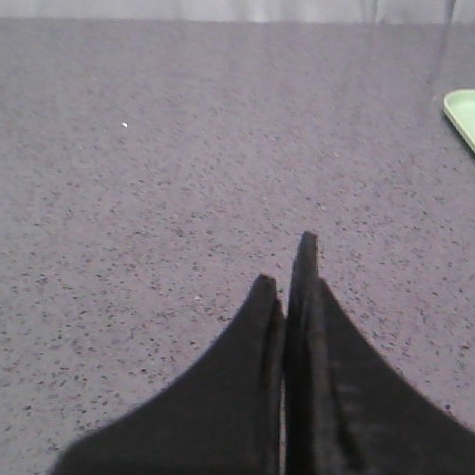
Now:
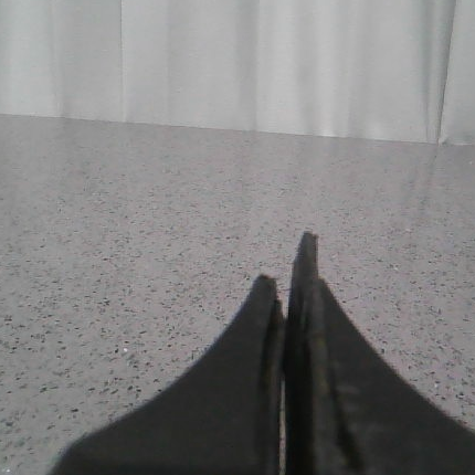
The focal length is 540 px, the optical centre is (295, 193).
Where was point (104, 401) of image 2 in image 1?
[54, 397]
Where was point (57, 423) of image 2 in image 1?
[15, 427]
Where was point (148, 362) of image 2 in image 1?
[91, 349]
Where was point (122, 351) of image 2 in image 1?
[65, 339]
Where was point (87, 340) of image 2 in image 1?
[31, 327]
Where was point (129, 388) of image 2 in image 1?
[76, 380]
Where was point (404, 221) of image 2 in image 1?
[334, 142]
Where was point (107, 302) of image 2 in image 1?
[44, 279]
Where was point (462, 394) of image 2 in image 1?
hidden
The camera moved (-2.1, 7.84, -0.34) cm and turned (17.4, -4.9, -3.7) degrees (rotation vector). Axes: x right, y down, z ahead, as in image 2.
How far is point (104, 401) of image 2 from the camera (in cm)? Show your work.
Match in image 1: (54, 397)
Lens distortion: small
Without the rotation = (54, 397) rotated by (-17.4, 4.9, 3.7) degrees = (51, 584)
Shift in y = 584 - 401 = 183 px
Pixels from centre = 584 - 193 = 391 px
Depth = (focal length * move down - pixels from centre * move ahead) / shift = (540 * 7.84 - 391 * (-0.34)) / 183 = (4233.6 - (-132.94)) / 183 = 4366.54 / 183 = 23.9 cm
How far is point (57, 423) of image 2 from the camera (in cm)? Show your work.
Match in image 1: (15, 427)
Lens distortion: small
Without the rotation = (15, 427) rotated by (-17.4, 4.9, 3.7) degrees = (1, 619)
Shift in y = 619 - 423 = 196 px
Pixels from centre = 619 - 193 = 426 px
Depth = (focal length * move down - pixels from centre * move ahead) / shift = (540 * 7.84 - 426 * (-0.34)) / 196 = (4233.6 - (-144.84)) / 196 = 4378.44 / 196 = 22.3 cm
